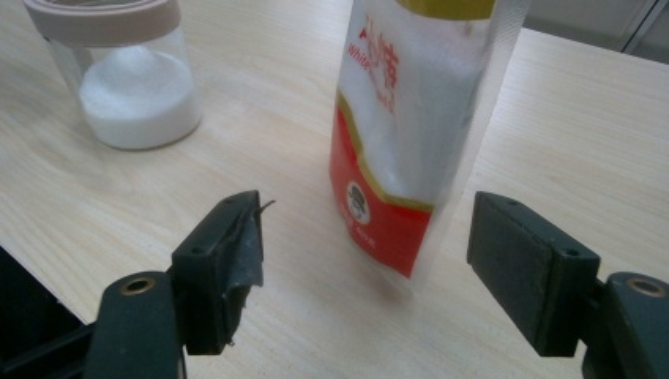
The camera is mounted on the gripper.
Operator: Quick one: how much further out is pixel (101,136) than pixel (660,256)? Answer in mm. Digits only.
Robot: 35
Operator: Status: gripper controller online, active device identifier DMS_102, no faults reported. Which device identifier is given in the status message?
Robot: DMS_102
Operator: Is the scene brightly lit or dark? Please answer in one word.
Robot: Bright
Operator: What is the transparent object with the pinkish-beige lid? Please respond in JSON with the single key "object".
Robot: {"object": "jar"}
Operator: Give the depth of the jar at (134,79) relative to the camera. Answer in mm. Digits only.
Robot: 212
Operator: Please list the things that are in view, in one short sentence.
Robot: A jar of white granules, a red and white plastic pouch, a light wooden table and two black gripper fingers are in view.
Operator: I want to know how far the pouch at (411,135) is from the camera. Answer in mm. Digits only.
Robot: 125
